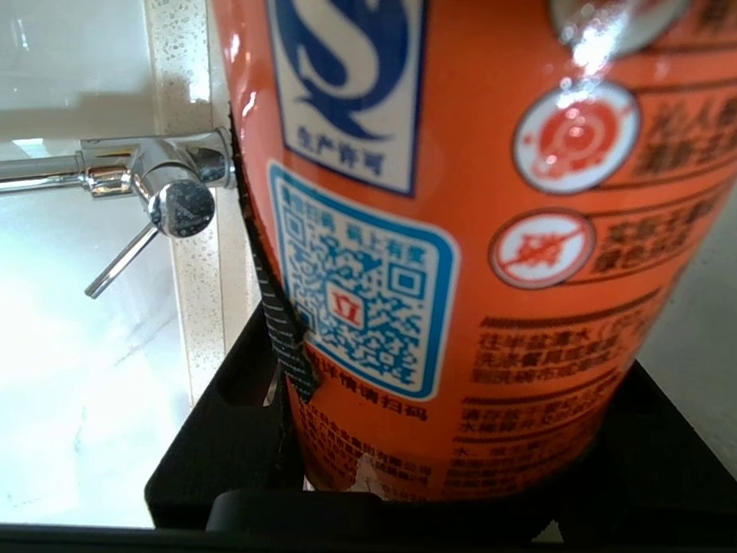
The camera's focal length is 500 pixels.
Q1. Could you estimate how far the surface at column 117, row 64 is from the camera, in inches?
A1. 15.5 in.

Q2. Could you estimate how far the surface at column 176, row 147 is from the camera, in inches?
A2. 14.9 in.

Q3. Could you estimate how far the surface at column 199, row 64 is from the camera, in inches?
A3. 16.4 in.

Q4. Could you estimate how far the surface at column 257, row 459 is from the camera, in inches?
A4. 2.8 in.

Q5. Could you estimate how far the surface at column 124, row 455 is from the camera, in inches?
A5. 24.2 in.

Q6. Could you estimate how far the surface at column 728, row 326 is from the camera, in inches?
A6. 12.9 in.

